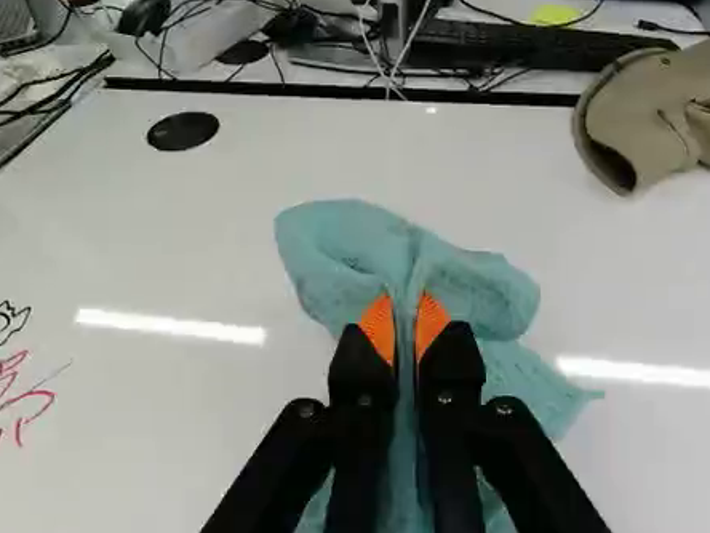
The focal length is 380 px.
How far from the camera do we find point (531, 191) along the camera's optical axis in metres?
0.398

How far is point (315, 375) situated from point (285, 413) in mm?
180

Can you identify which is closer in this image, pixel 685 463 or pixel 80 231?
pixel 685 463

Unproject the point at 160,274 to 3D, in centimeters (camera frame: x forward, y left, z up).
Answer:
(38.1, 17.9, -0.6)

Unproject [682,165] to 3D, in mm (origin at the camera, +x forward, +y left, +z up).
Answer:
(383, -369, 114)

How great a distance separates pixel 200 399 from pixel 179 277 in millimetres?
124

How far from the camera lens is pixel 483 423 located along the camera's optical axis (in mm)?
119

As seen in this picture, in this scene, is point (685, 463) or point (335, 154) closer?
point (685, 463)

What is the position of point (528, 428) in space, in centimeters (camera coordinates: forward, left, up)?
(11.4, -5.3, -4.9)

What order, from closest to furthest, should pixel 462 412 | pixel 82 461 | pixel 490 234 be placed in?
pixel 462 412, pixel 82 461, pixel 490 234

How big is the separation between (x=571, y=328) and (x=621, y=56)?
461 millimetres

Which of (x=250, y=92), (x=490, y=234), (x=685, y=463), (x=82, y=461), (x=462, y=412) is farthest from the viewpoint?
(x=250, y=92)

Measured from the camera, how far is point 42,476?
28.3cm

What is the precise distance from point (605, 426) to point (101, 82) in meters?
0.792

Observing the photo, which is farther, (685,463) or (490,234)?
(490,234)

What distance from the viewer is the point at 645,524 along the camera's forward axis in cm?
22.0

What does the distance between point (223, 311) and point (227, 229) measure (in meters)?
0.098

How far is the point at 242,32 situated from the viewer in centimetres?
65.9

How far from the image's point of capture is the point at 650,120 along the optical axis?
1.343 ft

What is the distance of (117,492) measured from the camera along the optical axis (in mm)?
272

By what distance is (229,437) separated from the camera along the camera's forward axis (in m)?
0.285

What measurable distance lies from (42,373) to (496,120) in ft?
1.752

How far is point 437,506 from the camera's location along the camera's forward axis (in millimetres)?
97
